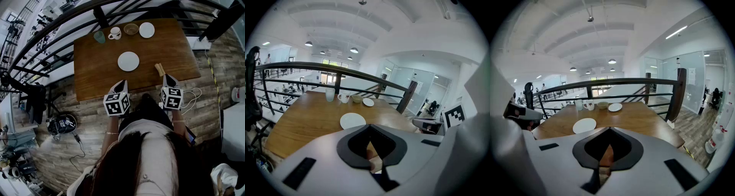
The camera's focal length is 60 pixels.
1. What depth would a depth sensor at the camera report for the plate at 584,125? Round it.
About 0.3 m
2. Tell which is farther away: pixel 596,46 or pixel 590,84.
Pixel 596,46
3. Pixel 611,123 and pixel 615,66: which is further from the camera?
Pixel 615,66
